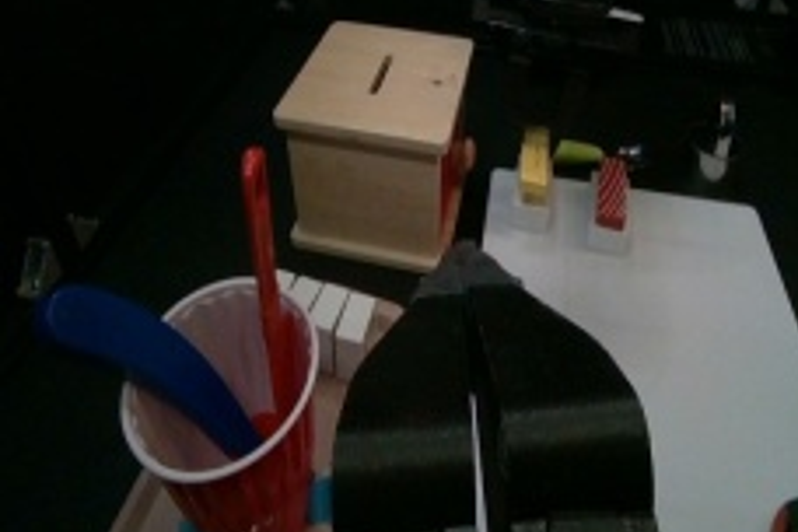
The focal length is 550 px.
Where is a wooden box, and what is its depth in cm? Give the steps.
Position in the image: (379, 155)
Edges: (286, 131), (469, 158)
Size in the image = sqrt((469 - 286)^2 + (158 - 131)^2) = 185 px
True size: about 16.9 cm
Distance from the camera = focal length * true size / size in the image = 550 * 16.9 / 185 = 50.2 cm
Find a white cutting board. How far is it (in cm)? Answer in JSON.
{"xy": [698, 316], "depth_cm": 46.3}
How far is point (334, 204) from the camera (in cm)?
49.7
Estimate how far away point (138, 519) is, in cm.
34.6
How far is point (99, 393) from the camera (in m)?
0.416
